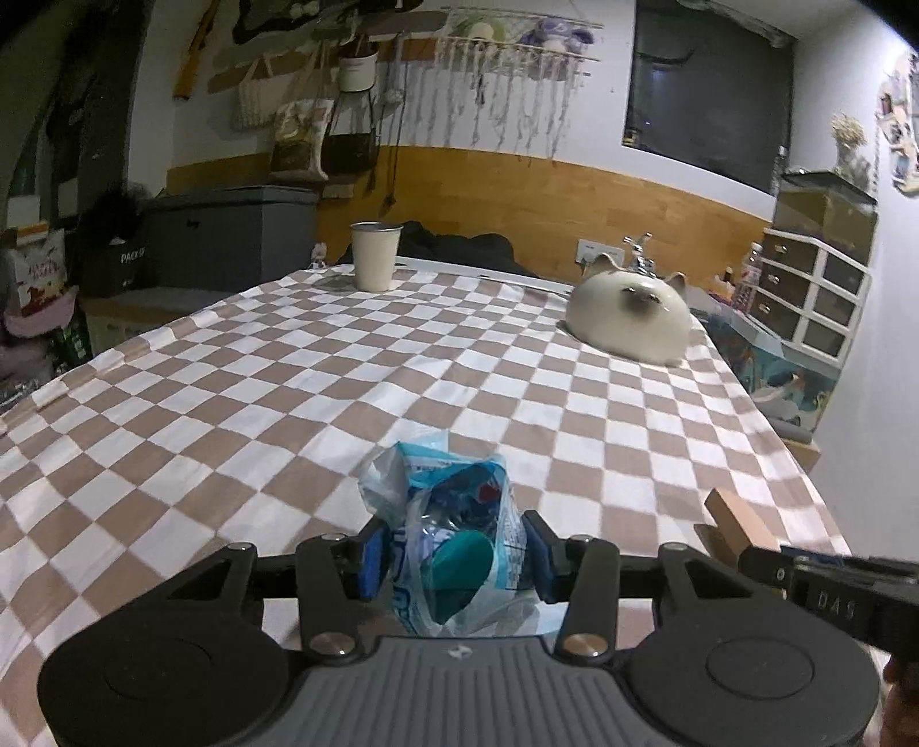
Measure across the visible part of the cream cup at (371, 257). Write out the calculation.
True span ≈ 6.7 cm
Endpoints: (352, 257), (396, 257)
Span in pixels = 396 - 352 = 44 px
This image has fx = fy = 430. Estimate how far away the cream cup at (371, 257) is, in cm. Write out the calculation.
Depth = focal length × true span / span in pixels = 430 × 6.7 / 44 = 65.5 cm
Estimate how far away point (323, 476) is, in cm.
25.2
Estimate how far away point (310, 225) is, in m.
1.495
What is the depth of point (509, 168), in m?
1.322
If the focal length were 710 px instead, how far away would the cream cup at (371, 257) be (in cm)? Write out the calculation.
Depth = focal length × true span / span in pixels = 710 × 6.7 / 44 = 108.1 cm
